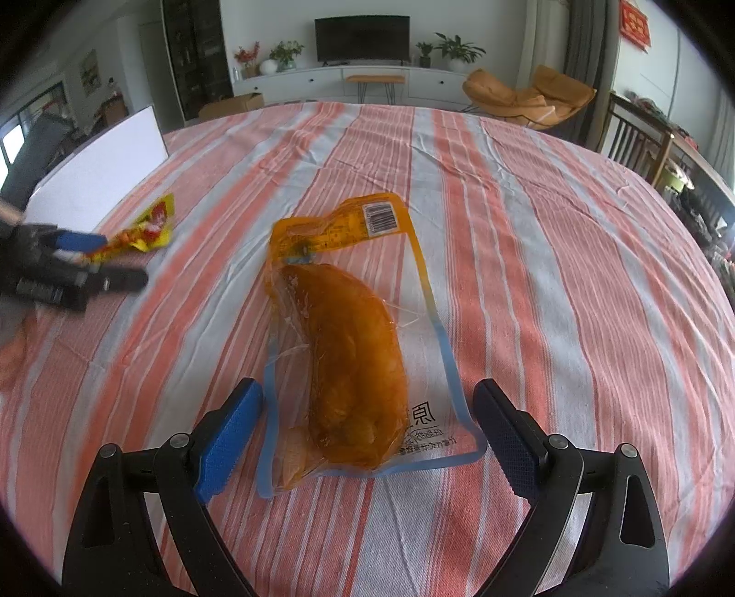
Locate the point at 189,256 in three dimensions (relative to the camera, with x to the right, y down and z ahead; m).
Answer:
(-0.123, -0.034, 0.172)

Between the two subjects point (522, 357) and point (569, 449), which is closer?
point (569, 449)

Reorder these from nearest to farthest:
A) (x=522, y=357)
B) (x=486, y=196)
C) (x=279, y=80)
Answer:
1. (x=522, y=357)
2. (x=486, y=196)
3. (x=279, y=80)

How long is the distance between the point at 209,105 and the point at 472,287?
3015mm

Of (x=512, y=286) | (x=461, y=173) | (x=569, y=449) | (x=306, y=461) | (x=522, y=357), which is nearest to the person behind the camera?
(x=569, y=449)

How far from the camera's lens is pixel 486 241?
170 mm

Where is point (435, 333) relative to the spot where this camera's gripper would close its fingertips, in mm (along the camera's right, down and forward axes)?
(32, -23, 1)

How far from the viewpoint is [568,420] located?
9.8cm

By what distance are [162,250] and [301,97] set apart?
272.3 cm

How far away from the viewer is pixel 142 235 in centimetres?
16.6

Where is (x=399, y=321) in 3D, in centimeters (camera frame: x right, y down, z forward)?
(1.7, 0.8, 13.5)

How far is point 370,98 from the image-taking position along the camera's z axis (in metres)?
2.008

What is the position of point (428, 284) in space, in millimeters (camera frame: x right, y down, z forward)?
(34, -11, 149)

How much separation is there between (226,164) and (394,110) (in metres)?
0.261

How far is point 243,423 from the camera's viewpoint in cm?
8.9

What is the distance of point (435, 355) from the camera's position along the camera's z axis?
0.405 ft

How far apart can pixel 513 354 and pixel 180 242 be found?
23.2 centimetres

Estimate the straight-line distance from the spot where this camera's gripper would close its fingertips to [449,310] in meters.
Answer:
0.054

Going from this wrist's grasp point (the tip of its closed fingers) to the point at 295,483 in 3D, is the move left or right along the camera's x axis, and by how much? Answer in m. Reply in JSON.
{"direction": "left", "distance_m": 0.027}

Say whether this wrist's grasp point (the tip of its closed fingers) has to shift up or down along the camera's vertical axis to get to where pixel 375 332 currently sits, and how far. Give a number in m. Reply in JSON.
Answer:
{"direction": "up", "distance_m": 0.026}

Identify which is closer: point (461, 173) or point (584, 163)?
point (461, 173)

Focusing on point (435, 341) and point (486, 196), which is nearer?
point (435, 341)

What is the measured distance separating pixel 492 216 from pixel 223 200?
0.715 feet

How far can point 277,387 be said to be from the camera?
0.116 meters

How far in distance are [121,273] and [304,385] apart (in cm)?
13.5

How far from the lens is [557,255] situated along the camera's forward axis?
0.163 m

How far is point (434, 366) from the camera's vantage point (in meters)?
0.120
